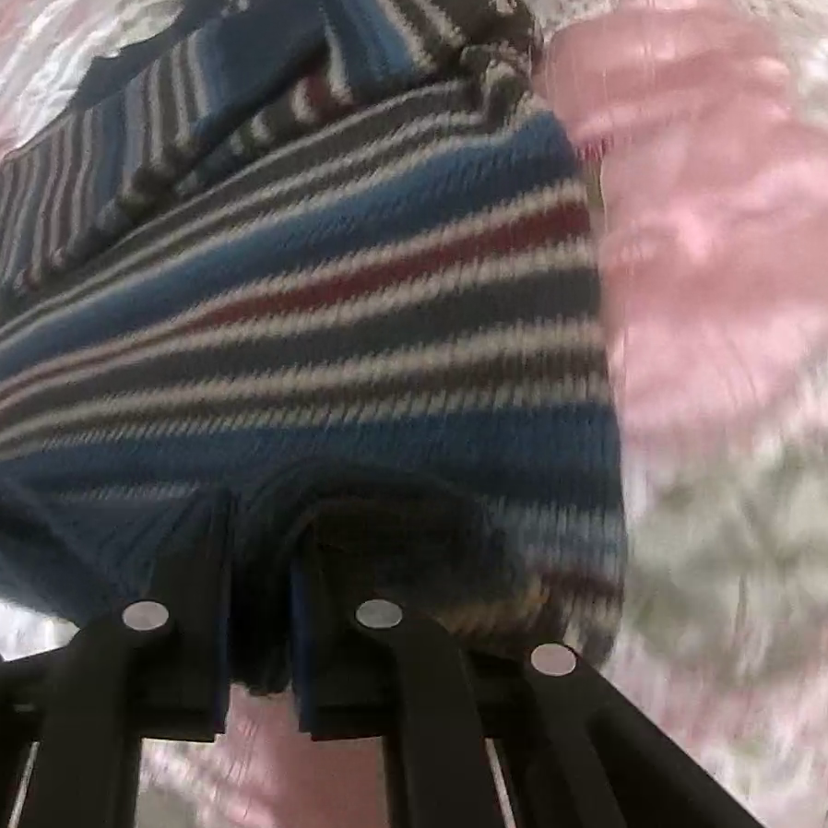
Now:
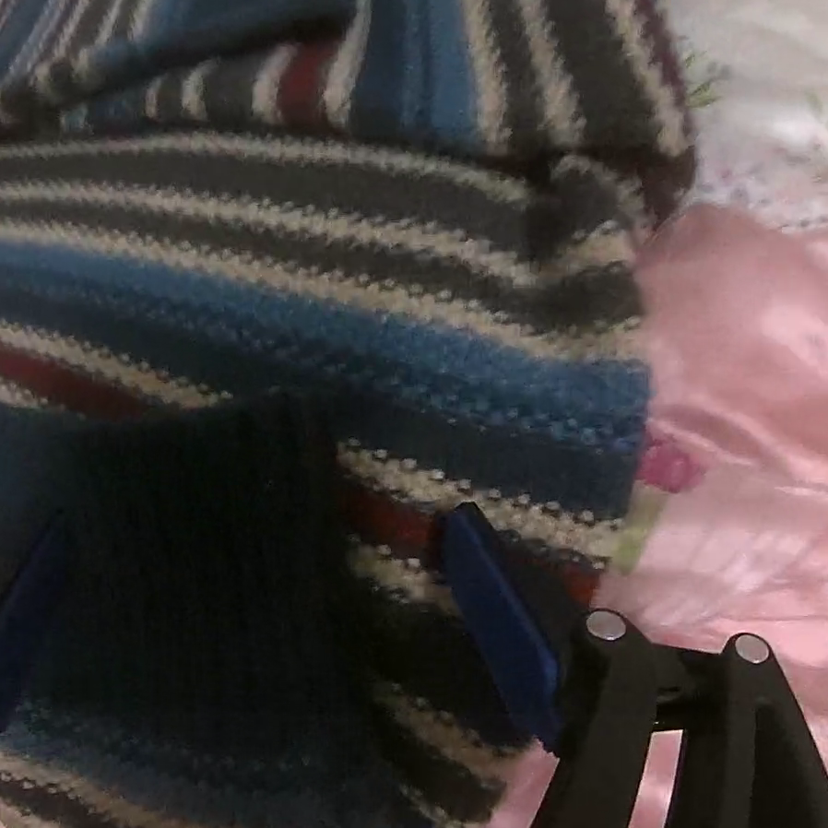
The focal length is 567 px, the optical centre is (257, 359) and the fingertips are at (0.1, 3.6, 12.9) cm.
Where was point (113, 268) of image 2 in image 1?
[256, 238]
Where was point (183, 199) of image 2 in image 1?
[281, 184]
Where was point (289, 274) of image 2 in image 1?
[356, 183]
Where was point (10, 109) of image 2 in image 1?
[142, 190]
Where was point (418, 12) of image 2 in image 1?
[361, 22]
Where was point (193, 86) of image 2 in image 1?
[258, 124]
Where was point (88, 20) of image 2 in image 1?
[167, 123]
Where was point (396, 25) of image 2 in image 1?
[352, 35]
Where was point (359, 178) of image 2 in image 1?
[371, 122]
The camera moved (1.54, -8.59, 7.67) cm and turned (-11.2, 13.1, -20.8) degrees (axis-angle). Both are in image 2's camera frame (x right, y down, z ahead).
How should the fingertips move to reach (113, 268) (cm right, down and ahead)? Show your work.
In image 1: (256, 238)
Lens distortion: small
Corrected for the turn = (256, 238) rotated by (11.2, -13.1, 20.8) degrees = (191, 98)
Parallax in y = 98 − 268 = -170 px
Pixels from centre = 98 − 359 = -261 px
Depth = (focal length × move down − pixels from centre × move ahead) ÷ parallax = (567 × (-8.59) − (-261) × 7.67) ÷ (-170) = (-4870.53 − (-2001.87)) ÷ (-170) = -2868.66 ÷ (-170) = 16.9 cm
Right of the camera = (x − centre x) × depth ÷ focal length = (113 − 257) × 16.9 ÷ 567 = -4.3 cm
Down from the camera = (y − centre y) × depth ÷ focal length = (268 − 359) × 16.9 ÷ 567 = -2.7 cm
Offset = (right, down, depth) − fingertips = (-4.3, -2.7, 16.9) − (0.1, 3.6, 12.9) = (-4.4, -6.3, 4.0) cm
Between the fingers? no
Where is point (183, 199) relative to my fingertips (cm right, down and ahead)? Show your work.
In image 1: (281, 184)
Lens distortion: small
Corrected for the turn = (281, 184) rotated by (11.2, -13.1, 20.8) degrees = (237, 52)
Parallax in y = 52 − 199 = -147 px
Pixels from centre = 52 − 359 = -307 px
Depth = (focal length × move down − pixels from centre × move ahead) ÷ parallax = (567 × (-8.59) − (-307) × 7.67) ÷ (-147) = (-4870.53 − (-2354.69)) ÷ (-147) = -2515.84 ÷ (-147) = 17.1 cm
Right of the camera ≈ -2.3 cm
Down from the camera ≈ -5.0 cm
Offset = (right, down, depth) − fingertips = (-2.3, -5.0, 17.1) − (0.1, 3.6, 12.9) = (-2.4, -8.6, 4.2) cm
Between the fingers? no
